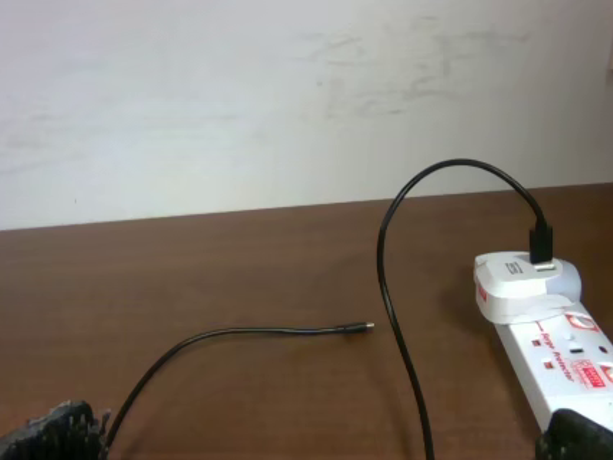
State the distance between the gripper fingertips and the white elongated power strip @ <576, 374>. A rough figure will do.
approximately 0.25 m

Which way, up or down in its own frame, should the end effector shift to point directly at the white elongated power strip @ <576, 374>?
down

